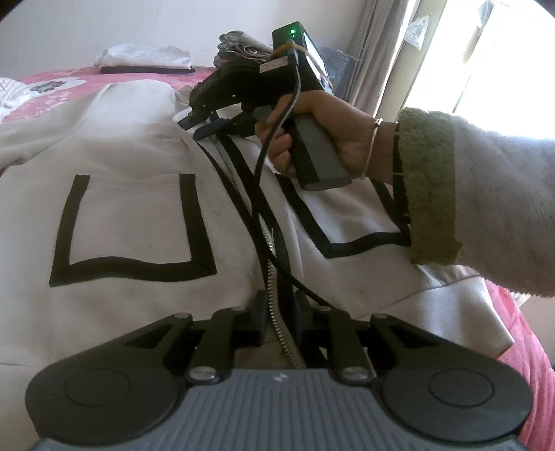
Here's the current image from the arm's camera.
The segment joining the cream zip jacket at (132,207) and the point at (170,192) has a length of 0.039m.
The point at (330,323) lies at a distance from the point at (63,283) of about 0.149m.
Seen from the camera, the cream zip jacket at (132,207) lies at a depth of 0.181m.
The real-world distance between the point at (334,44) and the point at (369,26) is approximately 0.302m.
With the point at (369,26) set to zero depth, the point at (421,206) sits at -1.069m.
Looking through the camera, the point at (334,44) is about 1.446m away.
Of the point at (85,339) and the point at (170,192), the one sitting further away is the point at (170,192).
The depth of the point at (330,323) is 0.090m.
